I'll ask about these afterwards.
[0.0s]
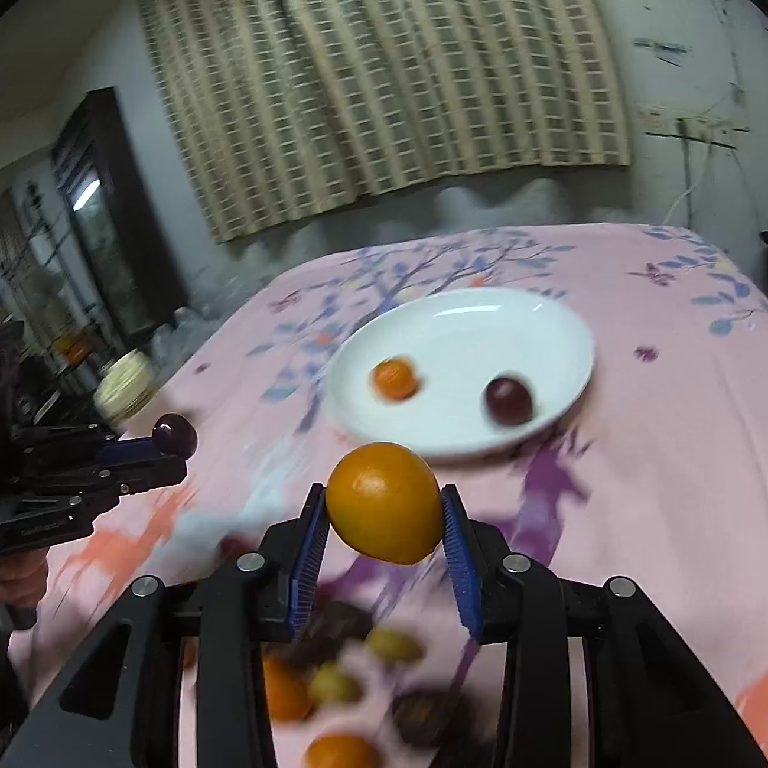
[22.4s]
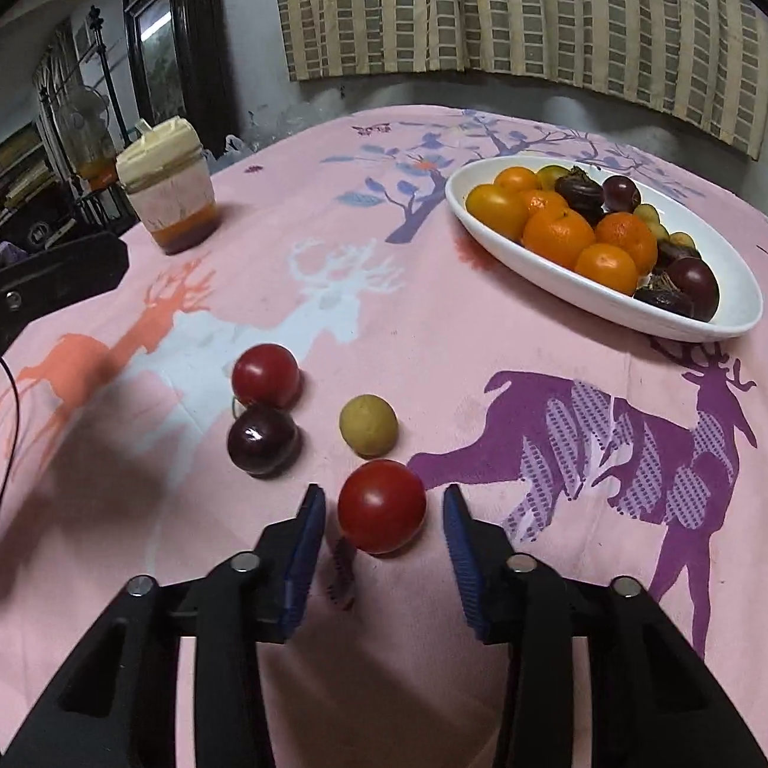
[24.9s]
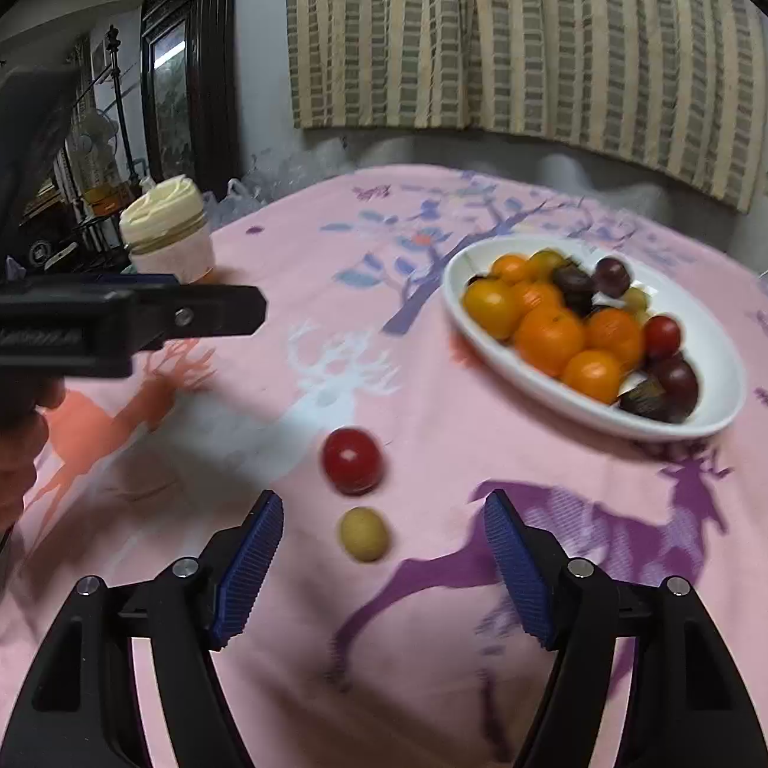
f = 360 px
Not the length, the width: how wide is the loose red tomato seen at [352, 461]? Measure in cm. 2.9
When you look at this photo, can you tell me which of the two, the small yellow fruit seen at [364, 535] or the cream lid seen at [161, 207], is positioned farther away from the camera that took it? cream lid
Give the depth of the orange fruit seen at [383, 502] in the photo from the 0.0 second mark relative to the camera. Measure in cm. 9.8
